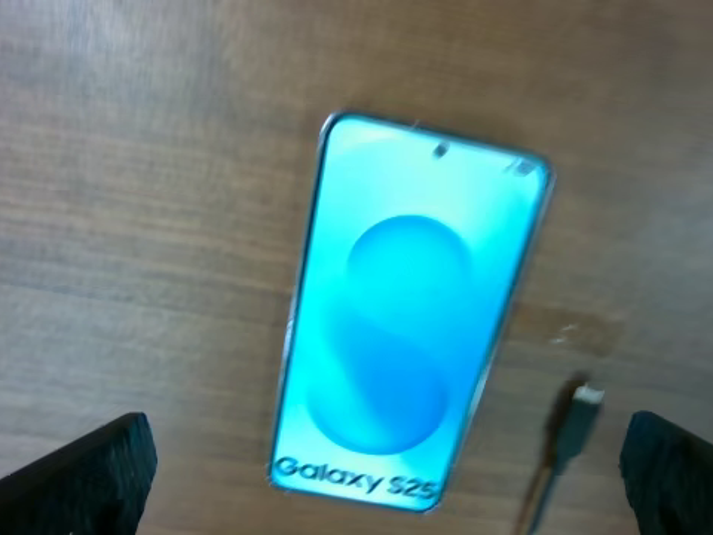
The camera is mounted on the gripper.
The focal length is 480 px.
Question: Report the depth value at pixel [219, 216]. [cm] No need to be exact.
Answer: ~16 centimeters

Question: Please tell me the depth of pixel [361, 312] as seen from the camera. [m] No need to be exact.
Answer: ~0.17 meters

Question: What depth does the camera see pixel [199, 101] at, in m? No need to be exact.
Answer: ~0.15 meters

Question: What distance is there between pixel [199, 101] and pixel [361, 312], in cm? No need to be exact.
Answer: ~8 centimeters

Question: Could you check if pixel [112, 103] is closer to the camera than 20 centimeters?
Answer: yep

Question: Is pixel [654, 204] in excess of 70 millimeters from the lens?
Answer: yep

